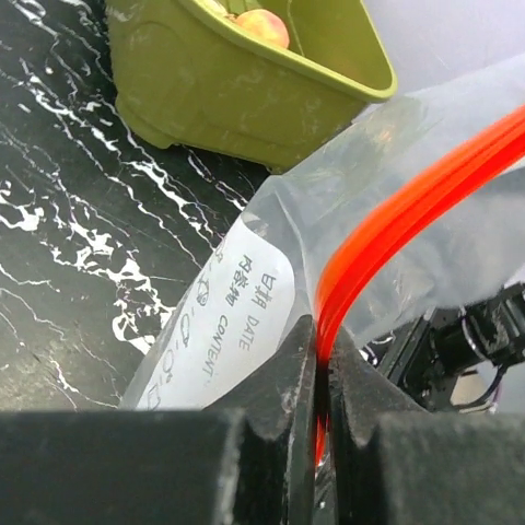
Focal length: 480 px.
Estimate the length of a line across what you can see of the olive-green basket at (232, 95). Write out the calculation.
Physical span ≈ 27.7 cm
Edge pixels: (116, 84), (396, 84)
Span in the image = 396 - 116 = 280 px
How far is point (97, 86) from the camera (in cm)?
46.2
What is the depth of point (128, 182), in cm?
43.2
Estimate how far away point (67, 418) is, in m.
0.034
